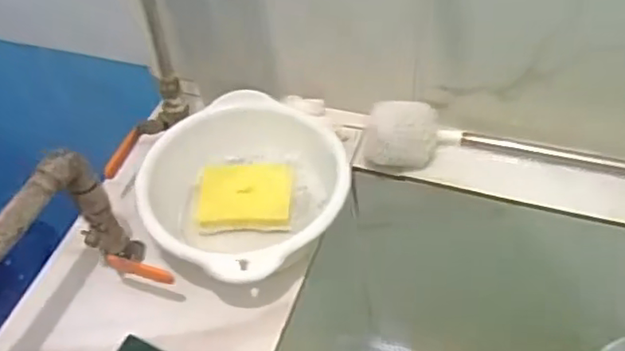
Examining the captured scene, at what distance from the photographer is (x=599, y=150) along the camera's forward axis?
63.9 cm

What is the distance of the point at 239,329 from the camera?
1.914ft

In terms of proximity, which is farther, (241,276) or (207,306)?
(207,306)

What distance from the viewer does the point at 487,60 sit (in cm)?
62.6

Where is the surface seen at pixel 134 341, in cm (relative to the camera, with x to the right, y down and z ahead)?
(-16.6, 15.6, 56.5)

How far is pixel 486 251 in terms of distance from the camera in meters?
0.665

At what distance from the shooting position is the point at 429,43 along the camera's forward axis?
0.646 meters

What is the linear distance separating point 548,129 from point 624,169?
0.093m

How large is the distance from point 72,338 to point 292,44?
38.7 cm

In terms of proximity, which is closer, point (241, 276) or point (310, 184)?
point (241, 276)

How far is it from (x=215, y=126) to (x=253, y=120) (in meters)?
0.043

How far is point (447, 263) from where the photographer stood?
26.85 inches

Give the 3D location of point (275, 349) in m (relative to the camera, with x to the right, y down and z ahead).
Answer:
(-0.035, 0.166, 0.564)

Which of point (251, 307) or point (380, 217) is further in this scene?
point (380, 217)

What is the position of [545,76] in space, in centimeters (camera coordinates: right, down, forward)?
(23.6, -10.0, 60.8)

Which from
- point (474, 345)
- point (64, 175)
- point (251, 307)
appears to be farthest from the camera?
point (474, 345)

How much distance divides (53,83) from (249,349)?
3.362 feet

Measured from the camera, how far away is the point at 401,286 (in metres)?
0.693

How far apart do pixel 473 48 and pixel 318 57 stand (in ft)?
0.578

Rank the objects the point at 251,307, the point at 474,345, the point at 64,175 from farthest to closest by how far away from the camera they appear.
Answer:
the point at 474,345, the point at 251,307, the point at 64,175

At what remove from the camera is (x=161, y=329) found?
23.36 inches

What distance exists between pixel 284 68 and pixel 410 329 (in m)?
0.338

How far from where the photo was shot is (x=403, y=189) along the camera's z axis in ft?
2.262
